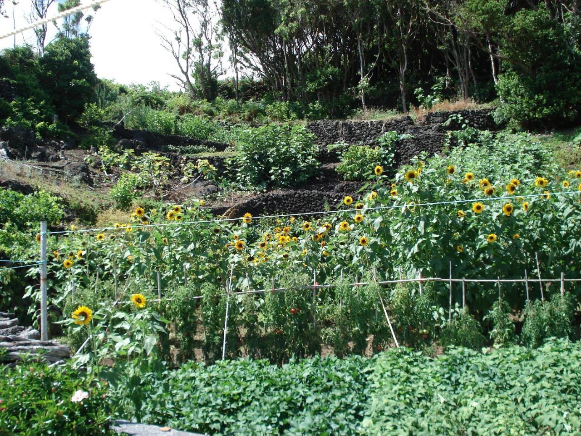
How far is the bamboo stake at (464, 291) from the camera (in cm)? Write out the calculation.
Edges: (463, 277), (464, 308)
Real span: about 25.9 cm
Span in the image = sqrt((464 - 463)^2 + (308 - 277)^2) = 31 px
Focal length: about 540 px
Depth = focal length * real span / span in the image = 540 * 25.9 / 31 = 451.2 cm
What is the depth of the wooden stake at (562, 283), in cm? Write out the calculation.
Edges: (561, 272), (562, 295)
Real span: about 18.9 cm
Span in the image = sqrt((562 - 561)^2 + (295 - 272)^2) = 23 px
Depth = focal length * real span / span in the image = 540 * 18.9 / 23 = 443.7 cm
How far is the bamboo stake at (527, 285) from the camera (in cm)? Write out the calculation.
Edges: (525, 269), (528, 301)
Real span: about 26.7 cm
Span in the image = sqrt((528 - 525)^2 + (301 - 269)^2) = 32 px
Depth = focal length * real span / span in the image = 540 * 26.7 / 32 = 450.6 cm
